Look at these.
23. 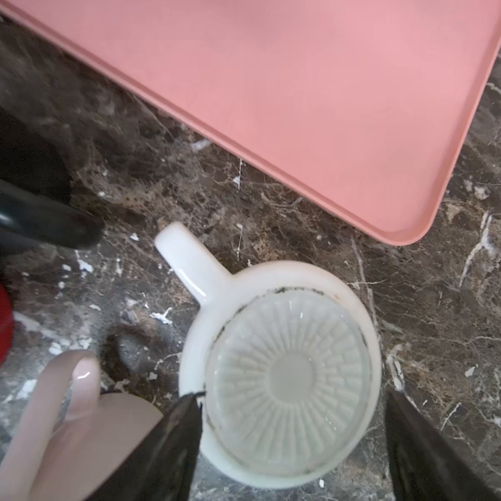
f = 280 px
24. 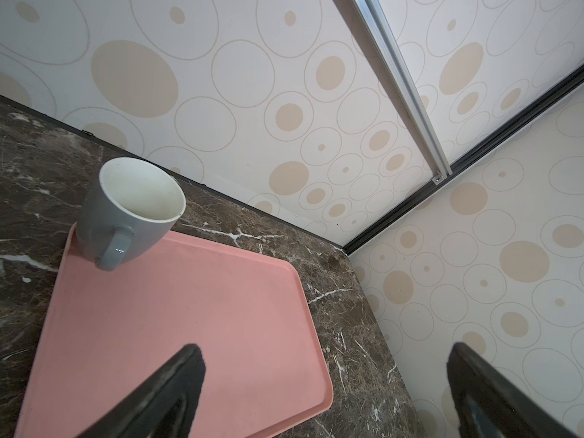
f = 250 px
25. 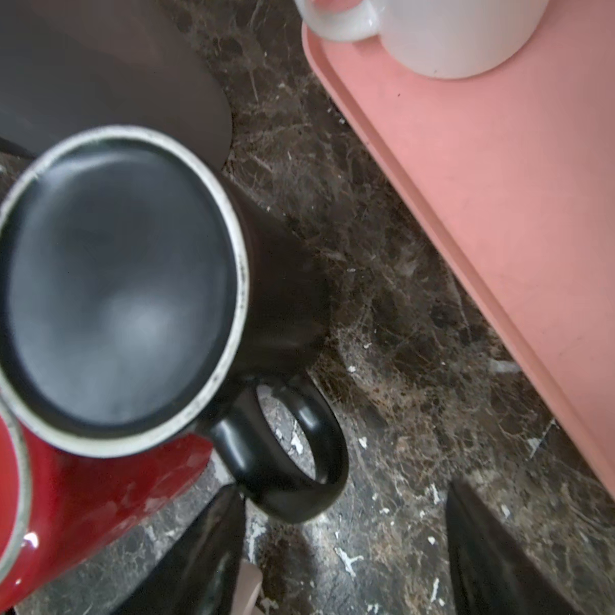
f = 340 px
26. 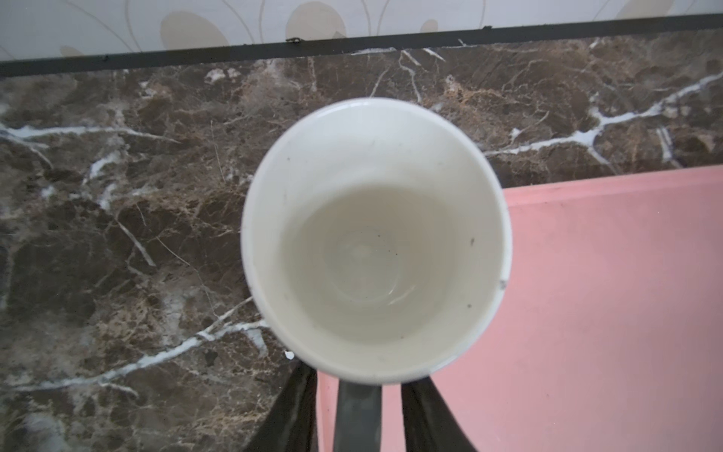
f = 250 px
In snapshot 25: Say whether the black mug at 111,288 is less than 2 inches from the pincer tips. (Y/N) N
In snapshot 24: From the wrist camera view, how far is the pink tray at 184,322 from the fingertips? About 11.4 inches.
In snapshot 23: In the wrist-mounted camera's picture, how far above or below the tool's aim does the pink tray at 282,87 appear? Nudge it 3.7 inches up.
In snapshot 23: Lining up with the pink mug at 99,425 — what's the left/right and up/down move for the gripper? Correction is 4.2 inches to the left and 2.6 inches down.
